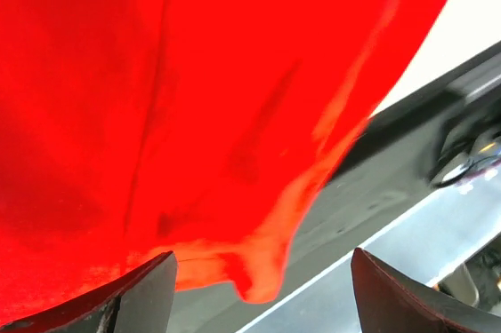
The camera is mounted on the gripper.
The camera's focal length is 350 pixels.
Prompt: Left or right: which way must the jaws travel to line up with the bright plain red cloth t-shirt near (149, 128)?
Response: left

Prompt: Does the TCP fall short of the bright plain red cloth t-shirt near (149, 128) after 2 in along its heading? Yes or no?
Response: no

